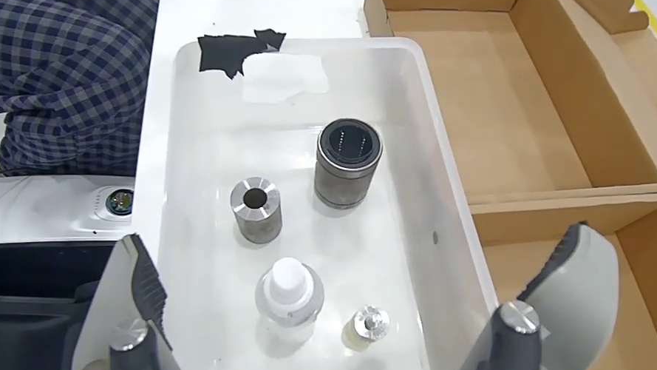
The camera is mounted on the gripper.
The dark bearing — depth?
27.1 cm.
check: width of the dark bearing < 8 cm? Reply YES or NO.
YES.
Can u tell how long the dark bearing is
8.1 cm.
What's the length of the vector from the grey sleeve at (x=257, y=210) to the dark bearing at (x=348, y=164)?
7.7 cm.
